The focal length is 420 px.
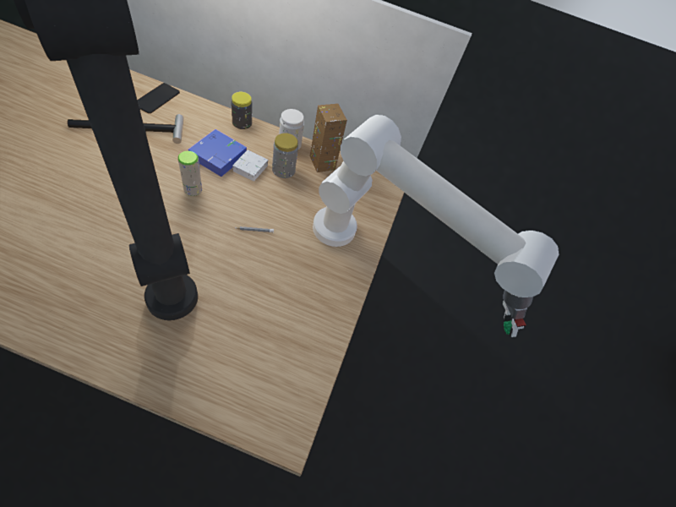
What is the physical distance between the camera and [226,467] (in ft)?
5.432

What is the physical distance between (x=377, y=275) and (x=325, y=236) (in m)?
1.113

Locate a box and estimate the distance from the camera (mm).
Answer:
(327, 137), 1266 mm

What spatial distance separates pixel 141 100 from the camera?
4.647 feet

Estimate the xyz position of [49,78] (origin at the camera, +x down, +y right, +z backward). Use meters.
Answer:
(-0.585, -0.962, -1.410)

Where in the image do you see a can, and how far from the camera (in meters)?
[190,173], 1.163 meters

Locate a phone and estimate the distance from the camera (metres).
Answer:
(157, 97), 1.437 metres

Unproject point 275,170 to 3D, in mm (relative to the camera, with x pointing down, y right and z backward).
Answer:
(-260, -197, -1322)

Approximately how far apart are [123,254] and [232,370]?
0.428m

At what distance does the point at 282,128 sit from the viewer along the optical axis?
4.410ft

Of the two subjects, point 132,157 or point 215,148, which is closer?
point 132,157

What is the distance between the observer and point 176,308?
1007 mm

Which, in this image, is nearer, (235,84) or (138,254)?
(138,254)

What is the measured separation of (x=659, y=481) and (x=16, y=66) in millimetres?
3076

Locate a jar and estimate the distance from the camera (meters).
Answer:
(285,155), 1.258 meters

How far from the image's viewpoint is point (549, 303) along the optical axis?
93.42 inches

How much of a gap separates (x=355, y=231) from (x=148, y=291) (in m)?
0.573

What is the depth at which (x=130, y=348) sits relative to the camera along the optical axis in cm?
97.3

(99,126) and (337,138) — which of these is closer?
(99,126)

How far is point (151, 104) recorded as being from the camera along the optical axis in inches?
55.66

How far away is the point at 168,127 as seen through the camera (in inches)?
53.07
